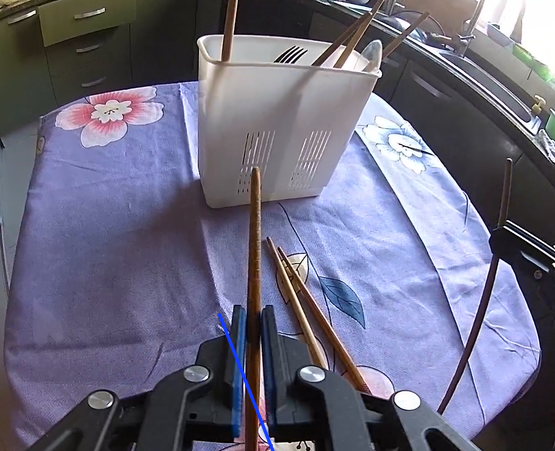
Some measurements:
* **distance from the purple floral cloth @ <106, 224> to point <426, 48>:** 934mm.
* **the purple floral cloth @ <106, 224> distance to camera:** 260mm.
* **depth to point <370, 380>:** 225mm.
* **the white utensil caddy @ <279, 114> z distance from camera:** 223mm.
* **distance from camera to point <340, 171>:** 375mm.
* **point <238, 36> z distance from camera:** 212mm.
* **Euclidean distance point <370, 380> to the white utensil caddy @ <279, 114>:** 228mm.
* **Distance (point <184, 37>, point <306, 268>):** 1729mm.
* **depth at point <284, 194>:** 313mm.
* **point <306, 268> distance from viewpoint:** 278mm.
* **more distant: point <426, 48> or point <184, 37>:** Point <184, 37>.
